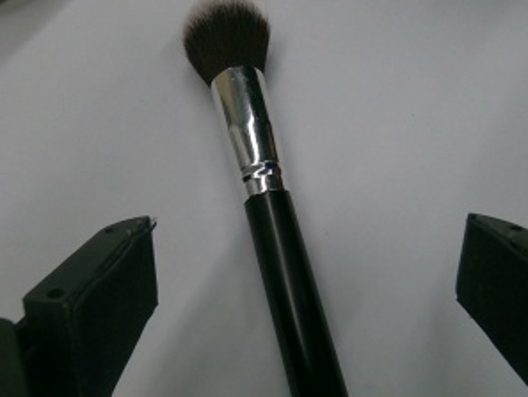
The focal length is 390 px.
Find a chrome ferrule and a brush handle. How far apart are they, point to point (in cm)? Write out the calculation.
Chrome ferrule: at (239, 88), depth: about 14.0 cm
Brush handle: at (310, 358), depth: about 11.2 cm
Offset in the image plane: about 9.1 cm
Depth offset = 14.0 - 11.2 = 2.8 cm
Straight-line distance = sqrt(offset in the image plane^2 + depth offset^2) = sqrt(9.1^2 + 2.8^2) = 9.5 cm
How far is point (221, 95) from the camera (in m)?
0.142
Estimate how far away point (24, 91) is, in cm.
16.4
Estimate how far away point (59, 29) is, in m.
0.175
